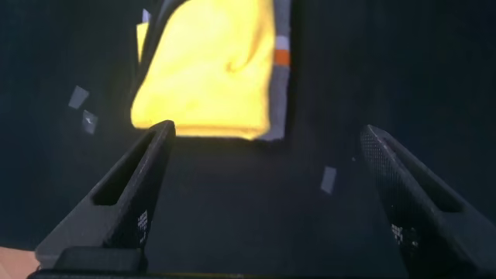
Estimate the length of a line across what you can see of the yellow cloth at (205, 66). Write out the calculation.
Physical span ≈ 12.0 cm
Edges: (151, 63), (270, 70)
Apparent span = sqrt((270 - 151)^2 + (70 - 63)^2) = 119 px
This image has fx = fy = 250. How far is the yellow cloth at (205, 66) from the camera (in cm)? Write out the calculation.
Distance from the camera = focal length * physical span / apparent span = 250 * 12.0 / 119 = 25.2 cm
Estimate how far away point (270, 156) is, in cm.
31.4
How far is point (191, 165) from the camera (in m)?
0.319
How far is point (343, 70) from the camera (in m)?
0.311
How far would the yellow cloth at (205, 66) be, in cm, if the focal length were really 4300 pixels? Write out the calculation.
Distance from the camera = focal length * physical span / apparent span = 4300 * 12.0 / 119 = 433.6 cm
